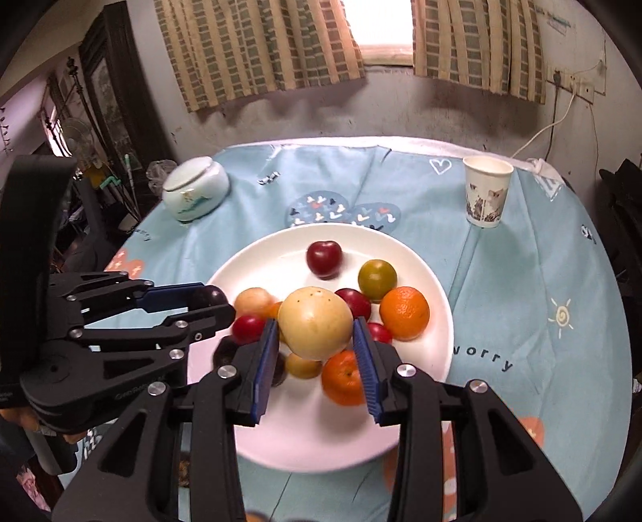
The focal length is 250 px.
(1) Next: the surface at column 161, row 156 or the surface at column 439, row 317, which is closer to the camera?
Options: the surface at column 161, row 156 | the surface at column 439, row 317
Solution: the surface at column 439, row 317
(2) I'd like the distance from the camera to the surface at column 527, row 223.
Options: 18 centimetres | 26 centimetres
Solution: 26 centimetres
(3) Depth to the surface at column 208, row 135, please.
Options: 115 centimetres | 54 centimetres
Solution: 115 centimetres
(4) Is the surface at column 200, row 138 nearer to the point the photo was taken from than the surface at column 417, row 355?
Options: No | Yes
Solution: No
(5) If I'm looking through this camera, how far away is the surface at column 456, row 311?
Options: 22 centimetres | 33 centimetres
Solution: 22 centimetres
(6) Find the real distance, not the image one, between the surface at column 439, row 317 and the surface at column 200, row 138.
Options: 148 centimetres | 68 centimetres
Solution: 148 centimetres
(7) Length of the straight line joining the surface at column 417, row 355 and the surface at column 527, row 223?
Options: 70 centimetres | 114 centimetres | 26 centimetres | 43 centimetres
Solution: 26 centimetres
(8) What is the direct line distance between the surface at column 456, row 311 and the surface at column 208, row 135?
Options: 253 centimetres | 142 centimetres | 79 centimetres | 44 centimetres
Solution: 142 centimetres
